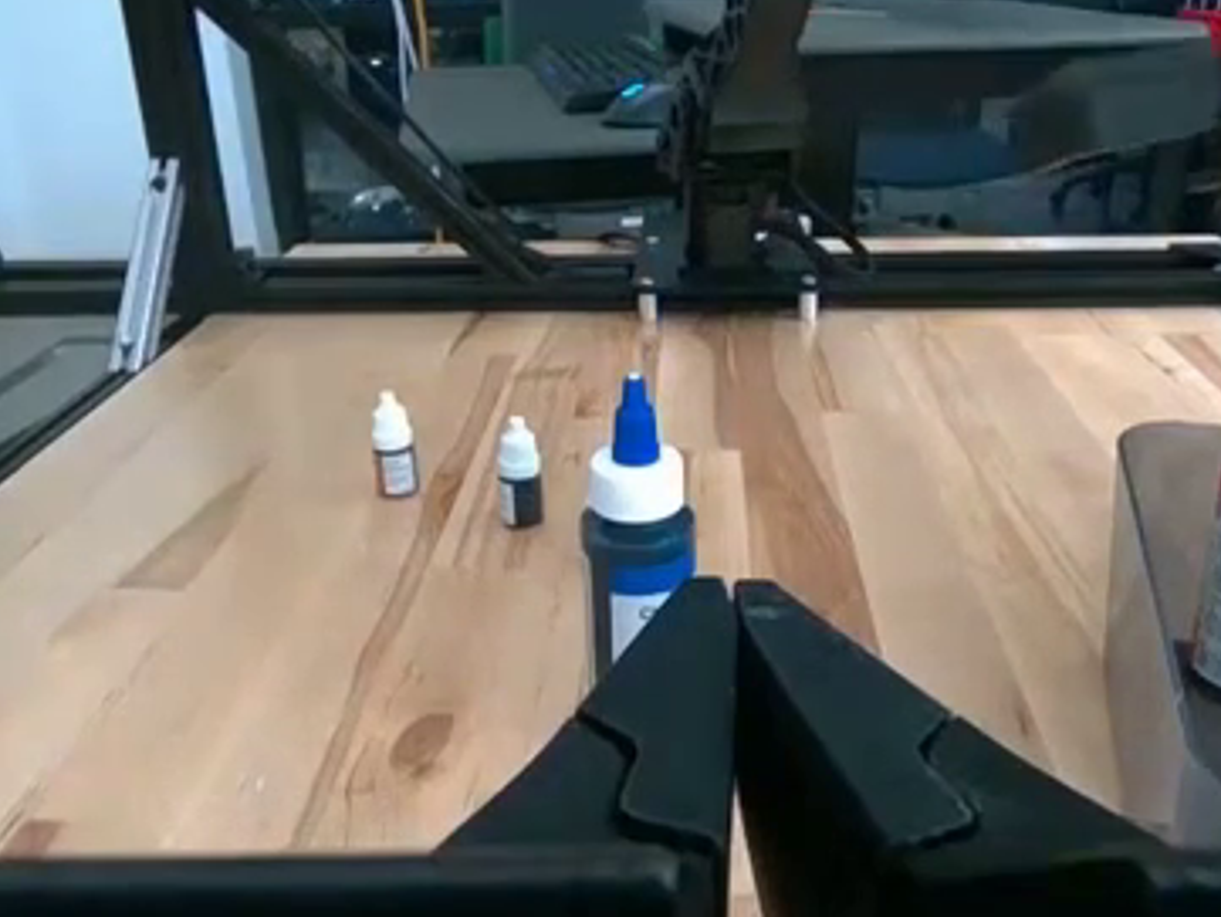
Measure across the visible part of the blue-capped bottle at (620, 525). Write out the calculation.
True span ≈ 3.1 cm
Opposite edges: (582, 529), (690, 520)
Span in pixels = sqrt((690 - 582)^2 + (529 - 520)^2) = 108 px
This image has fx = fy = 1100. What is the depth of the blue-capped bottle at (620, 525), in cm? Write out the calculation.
Depth = focal length * true span / span in pixels = 1100 * 3.1 / 108 = 31.6 cm
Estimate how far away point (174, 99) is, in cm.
71.3
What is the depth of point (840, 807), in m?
0.067
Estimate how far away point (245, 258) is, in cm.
78.8
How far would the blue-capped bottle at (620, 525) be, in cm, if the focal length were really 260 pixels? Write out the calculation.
Depth = focal length * true span / span in pixels = 260 * 3.1 / 108 = 7.5 cm
